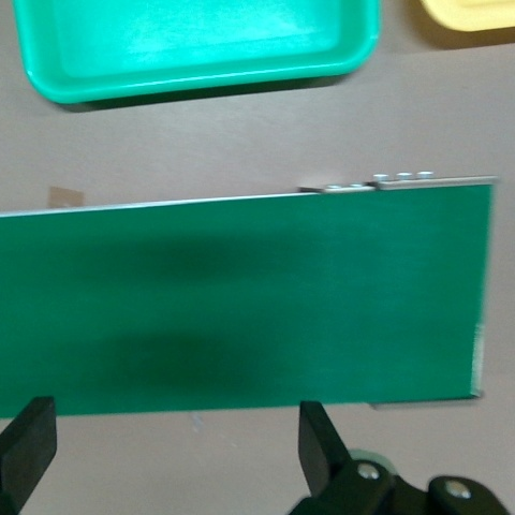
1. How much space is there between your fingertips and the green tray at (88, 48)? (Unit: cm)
27.9 cm
